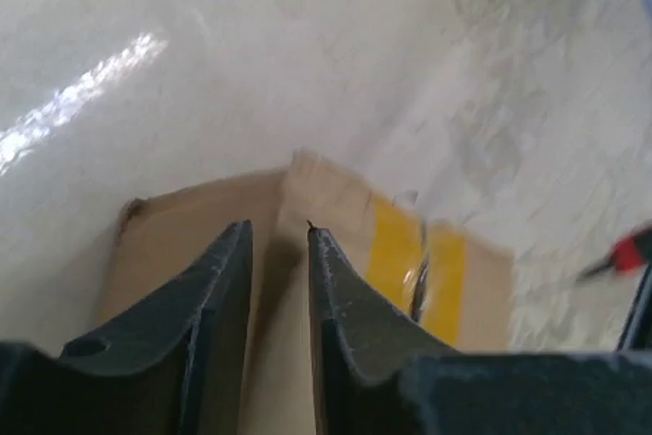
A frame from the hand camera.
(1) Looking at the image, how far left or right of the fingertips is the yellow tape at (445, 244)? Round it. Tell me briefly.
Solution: Just about 6cm right.
